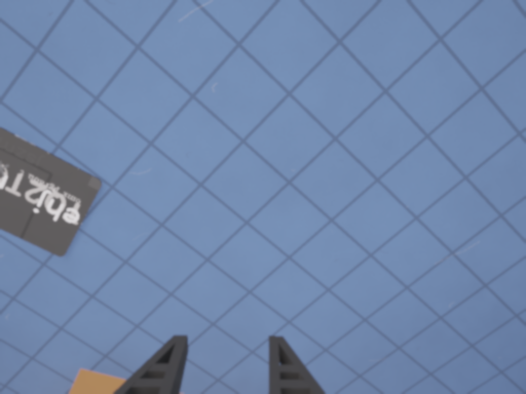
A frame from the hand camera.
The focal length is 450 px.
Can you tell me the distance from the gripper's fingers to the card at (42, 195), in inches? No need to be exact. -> 6 inches.
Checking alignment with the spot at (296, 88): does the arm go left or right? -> Right.
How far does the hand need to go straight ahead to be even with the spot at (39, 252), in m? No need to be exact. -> 0.12 meters.
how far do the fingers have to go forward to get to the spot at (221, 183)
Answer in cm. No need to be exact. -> 12 centimeters.
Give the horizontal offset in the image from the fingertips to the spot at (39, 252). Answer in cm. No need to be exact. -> 11 centimeters to the left.
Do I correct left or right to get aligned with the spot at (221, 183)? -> Left.
